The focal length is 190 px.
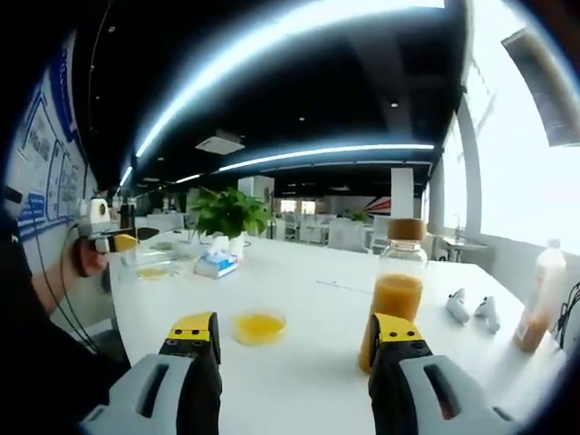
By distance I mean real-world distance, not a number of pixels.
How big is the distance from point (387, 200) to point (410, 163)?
4.142 ft

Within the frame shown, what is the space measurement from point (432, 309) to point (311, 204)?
5.01 metres

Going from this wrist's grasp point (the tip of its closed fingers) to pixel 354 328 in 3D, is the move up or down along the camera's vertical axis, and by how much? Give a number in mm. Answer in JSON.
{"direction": "down", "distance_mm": 151}

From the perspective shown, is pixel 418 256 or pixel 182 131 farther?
pixel 182 131

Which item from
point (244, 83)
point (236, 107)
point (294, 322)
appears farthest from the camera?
point (236, 107)

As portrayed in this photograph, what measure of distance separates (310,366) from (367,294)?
31.6 cm

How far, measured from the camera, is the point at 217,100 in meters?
2.44

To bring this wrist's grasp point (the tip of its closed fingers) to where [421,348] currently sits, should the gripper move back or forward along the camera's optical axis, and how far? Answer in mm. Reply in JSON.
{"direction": "back", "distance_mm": 68}

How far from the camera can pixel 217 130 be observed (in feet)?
11.25

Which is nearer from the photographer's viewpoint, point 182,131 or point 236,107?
point 236,107

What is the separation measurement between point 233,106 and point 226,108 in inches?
5.58

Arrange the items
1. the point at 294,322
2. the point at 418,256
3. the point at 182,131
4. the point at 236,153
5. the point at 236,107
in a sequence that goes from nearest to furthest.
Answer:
1. the point at 418,256
2. the point at 294,322
3. the point at 236,107
4. the point at 182,131
5. the point at 236,153

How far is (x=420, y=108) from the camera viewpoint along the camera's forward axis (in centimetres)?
228.1

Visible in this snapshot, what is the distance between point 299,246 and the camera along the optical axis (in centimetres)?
124.6

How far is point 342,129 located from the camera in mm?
3431

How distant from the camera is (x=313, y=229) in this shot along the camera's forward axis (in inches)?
181.91

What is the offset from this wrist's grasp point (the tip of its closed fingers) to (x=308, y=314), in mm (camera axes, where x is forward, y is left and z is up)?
(265, -11, -147)

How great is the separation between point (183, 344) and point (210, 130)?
14.171 ft

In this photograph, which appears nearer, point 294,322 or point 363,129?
point 294,322

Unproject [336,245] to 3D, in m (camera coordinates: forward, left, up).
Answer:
(2.948, -0.595, -0.346)

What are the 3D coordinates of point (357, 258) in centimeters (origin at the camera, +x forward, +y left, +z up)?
(93.1, -29.9, -18.1)

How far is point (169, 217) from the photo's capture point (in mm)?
1854

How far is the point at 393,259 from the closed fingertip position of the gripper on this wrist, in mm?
126

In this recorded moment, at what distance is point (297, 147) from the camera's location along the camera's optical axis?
438.5 centimetres

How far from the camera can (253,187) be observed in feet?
17.35

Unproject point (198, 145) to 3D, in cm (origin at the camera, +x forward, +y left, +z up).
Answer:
(382.8, 237.4, 183.3)

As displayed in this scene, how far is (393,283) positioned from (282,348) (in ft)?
0.67
